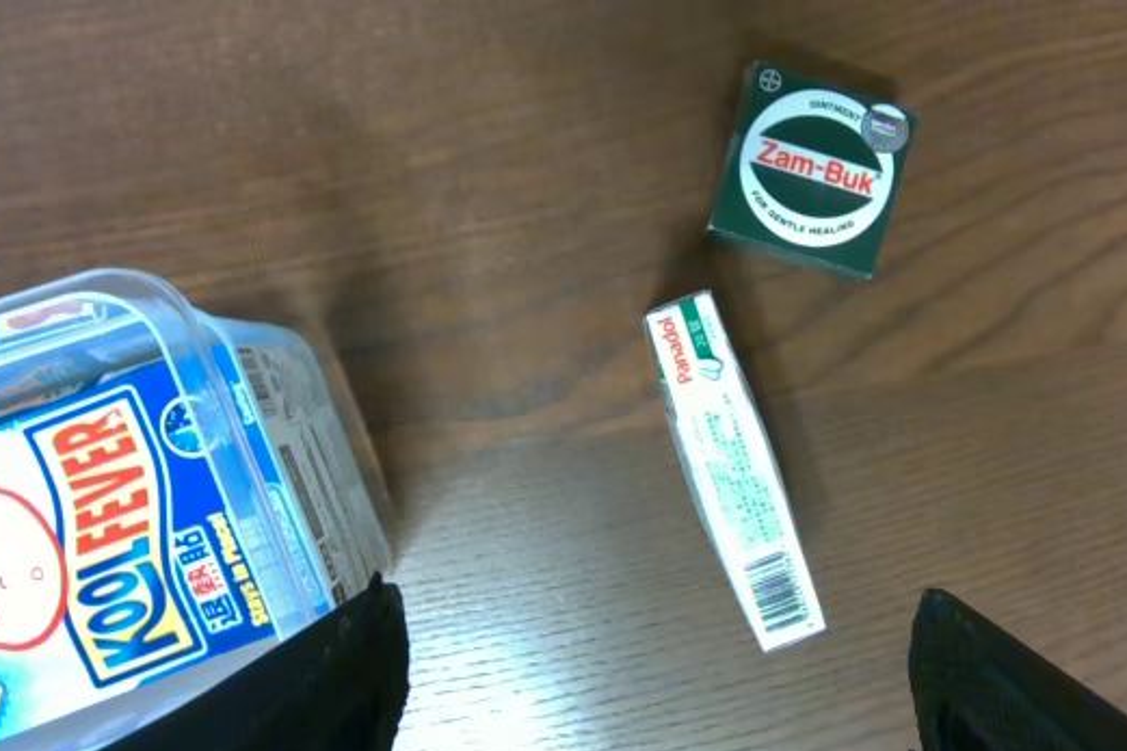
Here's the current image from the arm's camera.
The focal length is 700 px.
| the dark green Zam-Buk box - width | 61 mm |
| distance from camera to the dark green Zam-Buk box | 250 mm |
